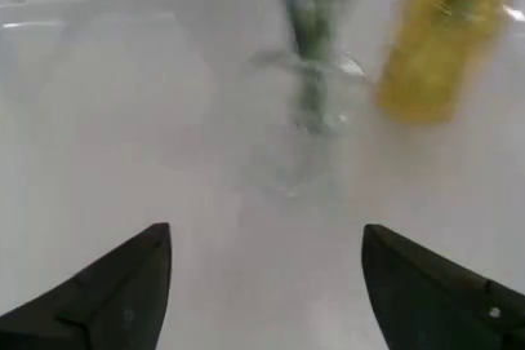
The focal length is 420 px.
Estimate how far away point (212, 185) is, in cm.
28.4
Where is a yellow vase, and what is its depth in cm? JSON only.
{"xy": [444, 35], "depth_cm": 27.7}
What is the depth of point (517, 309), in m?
0.063
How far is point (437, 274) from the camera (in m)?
0.076
